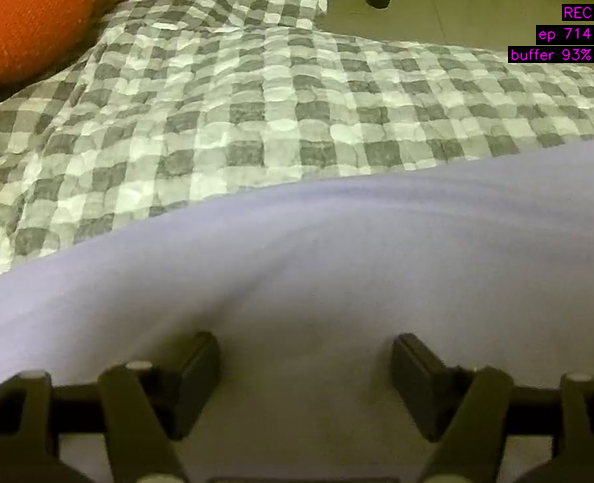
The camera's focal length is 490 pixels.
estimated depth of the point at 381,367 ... 16.2cm
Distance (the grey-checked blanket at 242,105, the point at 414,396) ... 18.0cm
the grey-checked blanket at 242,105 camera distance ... 25.1cm
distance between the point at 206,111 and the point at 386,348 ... 15.7cm
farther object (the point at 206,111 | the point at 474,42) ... the point at 474,42
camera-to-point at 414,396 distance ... 12.2cm
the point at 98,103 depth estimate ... 28.1cm
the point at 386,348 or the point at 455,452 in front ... the point at 455,452
